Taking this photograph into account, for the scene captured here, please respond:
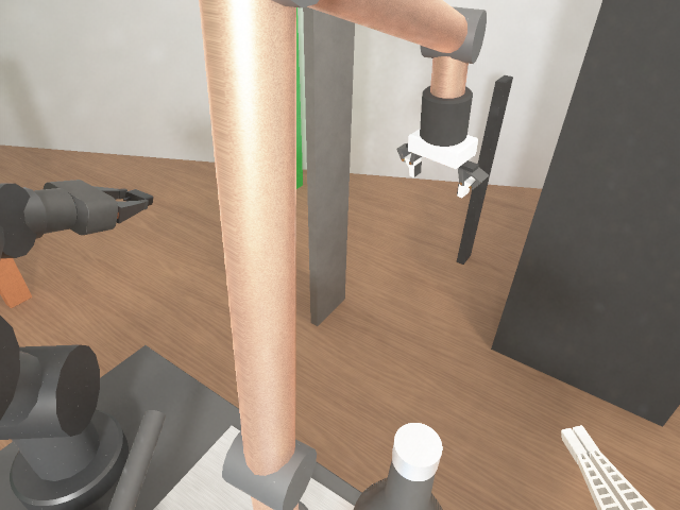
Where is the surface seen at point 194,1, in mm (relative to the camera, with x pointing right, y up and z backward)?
(-793, 1385, -2498)

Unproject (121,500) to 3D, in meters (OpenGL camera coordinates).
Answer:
(-0.201, -0.226, -0.420)

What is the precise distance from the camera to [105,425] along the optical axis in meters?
0.587

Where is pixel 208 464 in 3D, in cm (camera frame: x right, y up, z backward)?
(-16.7, -26.7, -58.3)

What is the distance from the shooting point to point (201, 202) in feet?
8.672

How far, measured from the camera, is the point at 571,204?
1.337 meters

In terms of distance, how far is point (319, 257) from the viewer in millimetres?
1669

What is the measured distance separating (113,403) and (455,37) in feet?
2.137

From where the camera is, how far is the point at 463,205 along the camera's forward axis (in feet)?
8.778

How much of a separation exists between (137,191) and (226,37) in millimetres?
676

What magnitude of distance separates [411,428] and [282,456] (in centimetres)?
13.4

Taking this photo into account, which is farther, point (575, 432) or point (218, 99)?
point (575, 432)

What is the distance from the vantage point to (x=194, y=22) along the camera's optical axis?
2563 millimetres

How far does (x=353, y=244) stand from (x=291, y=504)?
195.8cm

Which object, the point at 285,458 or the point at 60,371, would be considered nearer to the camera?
the point at 285,458

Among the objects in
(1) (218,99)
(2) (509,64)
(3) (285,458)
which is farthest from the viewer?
(2) (509,64)

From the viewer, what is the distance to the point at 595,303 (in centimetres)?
144.3

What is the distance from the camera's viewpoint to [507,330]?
5.555 ft

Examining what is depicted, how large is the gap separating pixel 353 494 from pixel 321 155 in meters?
1.076

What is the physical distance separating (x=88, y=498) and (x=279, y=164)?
514 millimetres

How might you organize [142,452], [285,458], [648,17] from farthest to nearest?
[648,17], [142,452], [285,458]

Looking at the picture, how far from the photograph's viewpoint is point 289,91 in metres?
0.226

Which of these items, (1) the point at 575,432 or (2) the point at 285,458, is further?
(1) the point at 575,432
